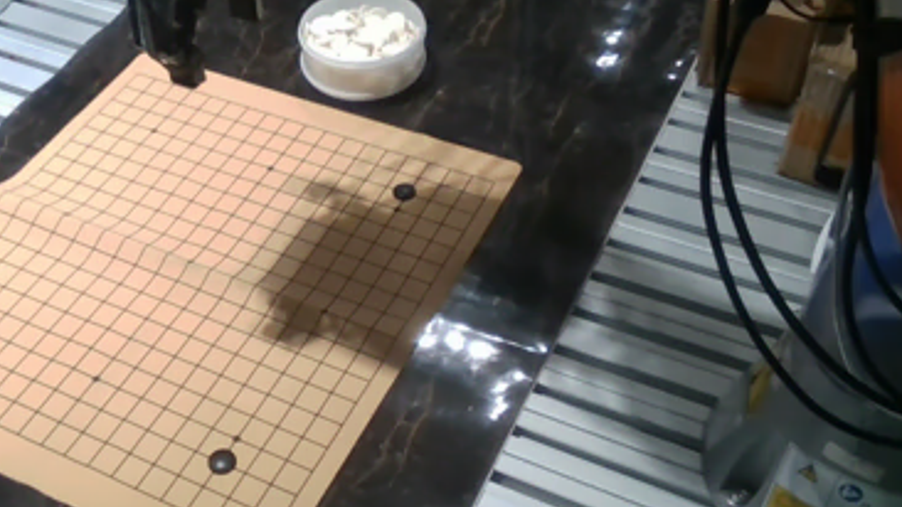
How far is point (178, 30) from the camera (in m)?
0.767
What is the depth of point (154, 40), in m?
0.756
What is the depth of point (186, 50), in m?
0.783
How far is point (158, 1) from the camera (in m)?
0.731
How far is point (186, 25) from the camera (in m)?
0.768
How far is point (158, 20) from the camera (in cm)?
74.0
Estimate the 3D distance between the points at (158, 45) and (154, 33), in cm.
1.1
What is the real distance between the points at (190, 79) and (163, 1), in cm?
7.8
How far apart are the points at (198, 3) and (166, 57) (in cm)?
4.7
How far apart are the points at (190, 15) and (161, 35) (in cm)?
3.4
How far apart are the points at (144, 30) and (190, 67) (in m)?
0.046
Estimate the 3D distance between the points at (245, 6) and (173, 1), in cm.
9.9
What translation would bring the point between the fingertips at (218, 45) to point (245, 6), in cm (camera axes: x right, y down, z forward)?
1.8, -3.4, 1.8
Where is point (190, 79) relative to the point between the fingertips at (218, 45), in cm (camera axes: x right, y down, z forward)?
-1.5, 3.2, -3.5
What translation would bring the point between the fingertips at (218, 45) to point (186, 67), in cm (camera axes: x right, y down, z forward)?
-1.7, 2.4, -4.2
